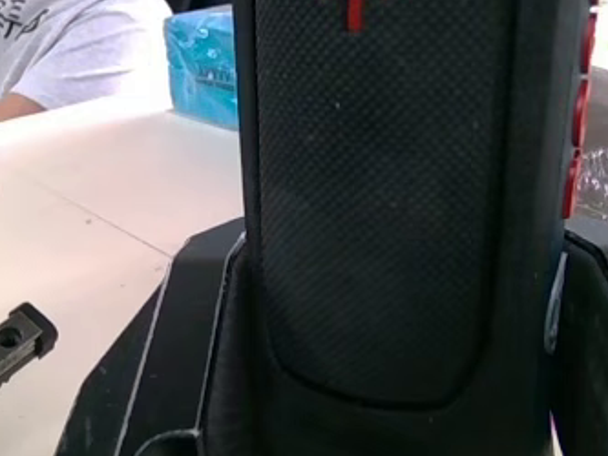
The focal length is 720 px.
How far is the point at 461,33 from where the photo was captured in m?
0.062

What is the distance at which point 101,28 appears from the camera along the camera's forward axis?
3.027 ft

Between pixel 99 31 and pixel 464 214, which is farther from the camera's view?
pixel 99 31

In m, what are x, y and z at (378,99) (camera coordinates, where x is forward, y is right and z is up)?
(0.065, 0.007, 0.012)

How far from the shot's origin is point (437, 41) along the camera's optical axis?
2.44 inches

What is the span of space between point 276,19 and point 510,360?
41 mm

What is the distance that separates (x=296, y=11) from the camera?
0.064m

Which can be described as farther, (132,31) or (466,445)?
(132,31)

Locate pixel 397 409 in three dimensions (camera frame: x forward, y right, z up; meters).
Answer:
(0.076, 0.010, -0.019)

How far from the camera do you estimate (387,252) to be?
7.0 cm

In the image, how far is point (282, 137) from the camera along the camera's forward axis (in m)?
0.070

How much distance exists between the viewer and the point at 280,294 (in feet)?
0.248

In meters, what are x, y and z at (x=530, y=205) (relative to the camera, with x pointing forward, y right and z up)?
(0.067, 0.021, 0.002)

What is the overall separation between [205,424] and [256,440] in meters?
0.025

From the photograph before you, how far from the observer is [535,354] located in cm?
7.5

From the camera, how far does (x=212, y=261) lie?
0.080 metres

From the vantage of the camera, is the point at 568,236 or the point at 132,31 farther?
the point at 132,31

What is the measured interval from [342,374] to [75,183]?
52.2cm
